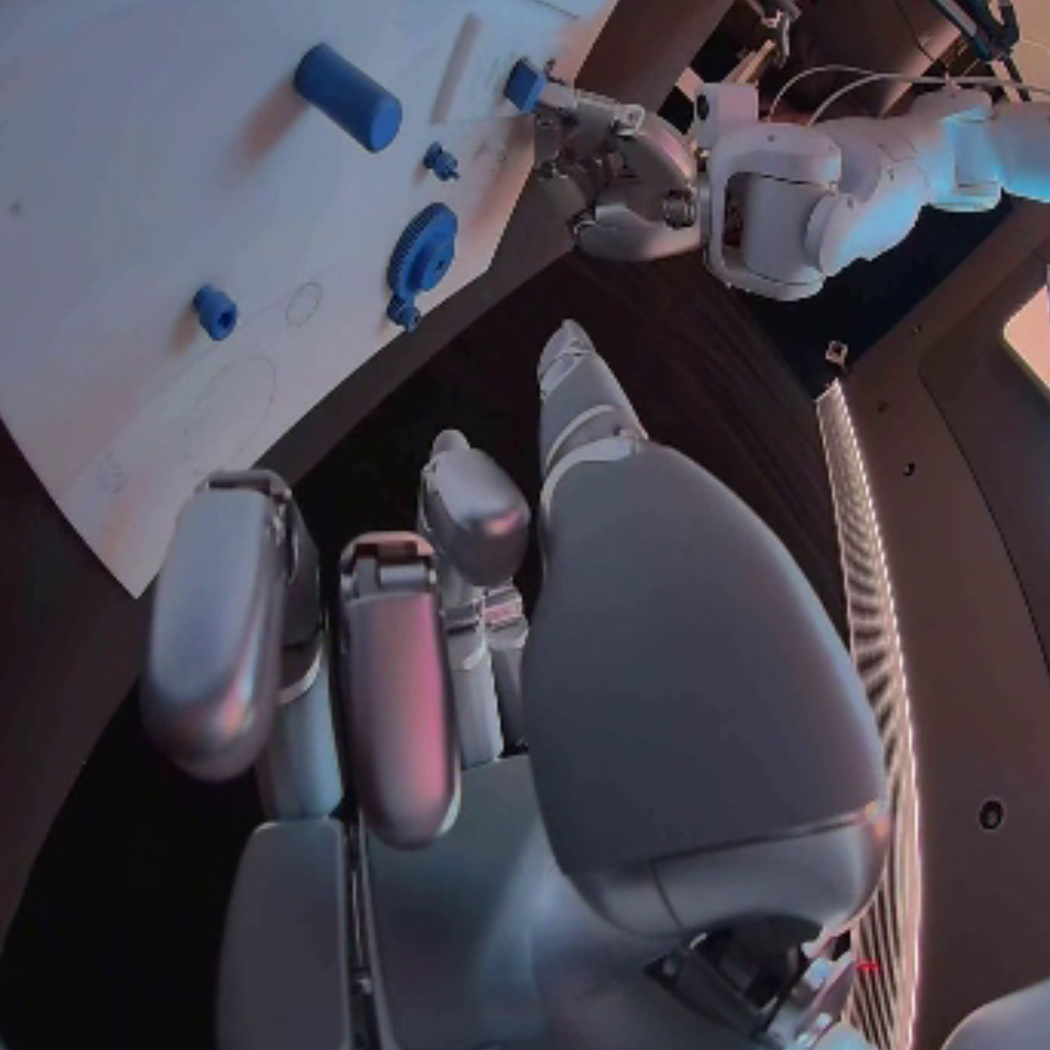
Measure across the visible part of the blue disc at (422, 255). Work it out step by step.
Actual size ≈ 7.4 cm
Edge pixels: (387, 313), (450, 211)
Size in the image = √((450 − 387)² + (313 − 211)²) = 120 px
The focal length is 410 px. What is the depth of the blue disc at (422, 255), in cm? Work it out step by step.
Distance = focal length × actual size ÷ size in the image = 410 × 7.4 ÷ 120 = 25.3 cm
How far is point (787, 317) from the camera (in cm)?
249.9
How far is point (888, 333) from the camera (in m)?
2.308
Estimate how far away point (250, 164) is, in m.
0.099
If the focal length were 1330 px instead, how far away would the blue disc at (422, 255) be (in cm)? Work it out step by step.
Distance = focal length × actual size ÷ size in the image = 1330 × 7.4 ÷ 120 = 82.0 cm
